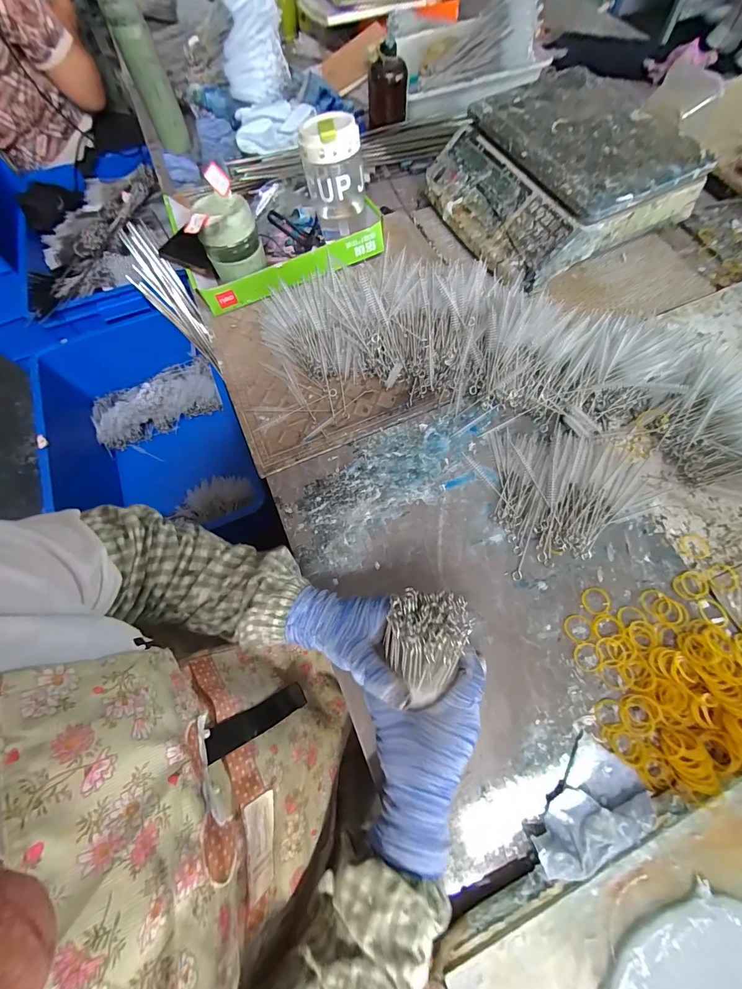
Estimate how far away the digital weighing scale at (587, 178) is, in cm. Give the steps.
Edges: (449, 230), (672, 124)
Actual span ≈ 39.0 cm
Apparent span = √((672 − 449)² + (230 − 124)²) = 247 px
Focal length ≈ 380 px
Depth = focal length × actual span / apparent span = 380 × 39.0 / 247 = 60.0 cm
